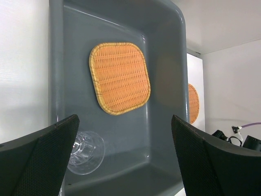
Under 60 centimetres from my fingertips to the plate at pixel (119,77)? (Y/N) Y.
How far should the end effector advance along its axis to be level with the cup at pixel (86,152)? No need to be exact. 7 centimetres.
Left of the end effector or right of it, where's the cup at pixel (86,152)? Left.
